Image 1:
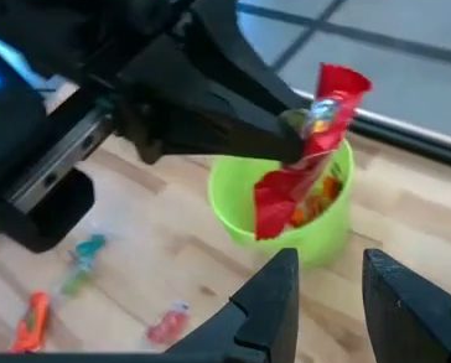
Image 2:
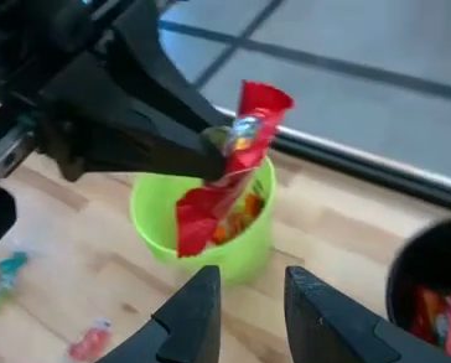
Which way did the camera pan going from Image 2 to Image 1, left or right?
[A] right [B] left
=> [B]
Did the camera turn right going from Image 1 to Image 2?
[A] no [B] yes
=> [B]
